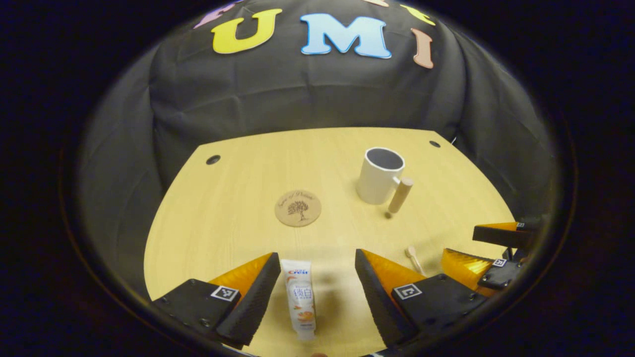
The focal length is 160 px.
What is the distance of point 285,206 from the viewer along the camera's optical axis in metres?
0.33

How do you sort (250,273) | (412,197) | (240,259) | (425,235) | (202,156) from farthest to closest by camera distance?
(202,156) → (412,197) → (425,235) → (240,259) → (250,273)

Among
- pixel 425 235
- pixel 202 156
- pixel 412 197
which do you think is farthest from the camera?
pixel 202 156

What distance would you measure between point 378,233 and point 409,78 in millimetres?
788

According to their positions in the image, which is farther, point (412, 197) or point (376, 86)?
point (376, 86)

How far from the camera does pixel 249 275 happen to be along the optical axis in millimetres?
93

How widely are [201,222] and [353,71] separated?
818mm

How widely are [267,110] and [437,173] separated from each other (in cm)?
75.3

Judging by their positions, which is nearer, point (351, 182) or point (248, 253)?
point (248, 253)

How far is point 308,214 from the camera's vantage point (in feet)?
1.03

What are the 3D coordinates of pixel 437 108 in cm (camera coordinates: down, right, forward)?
(-48.3, 68.2, 61.1)

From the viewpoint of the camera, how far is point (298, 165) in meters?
0.45

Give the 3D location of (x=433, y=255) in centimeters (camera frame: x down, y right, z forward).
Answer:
(16.8, 23.7, 22.8)

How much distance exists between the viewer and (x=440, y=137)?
2.174 ft

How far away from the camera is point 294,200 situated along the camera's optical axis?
0.34m

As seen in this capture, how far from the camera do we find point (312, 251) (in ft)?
0.84

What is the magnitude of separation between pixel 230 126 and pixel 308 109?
0.41m

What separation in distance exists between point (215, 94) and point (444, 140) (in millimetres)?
1222

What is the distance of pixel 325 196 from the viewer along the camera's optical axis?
0.36 metres

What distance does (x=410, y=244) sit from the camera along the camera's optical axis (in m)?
0.26

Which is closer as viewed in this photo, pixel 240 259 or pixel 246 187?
pixel 240 259

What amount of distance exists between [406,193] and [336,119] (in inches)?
23.21

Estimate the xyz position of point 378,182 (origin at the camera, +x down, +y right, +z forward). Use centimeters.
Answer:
(-0.1, 11.9, 29.2)
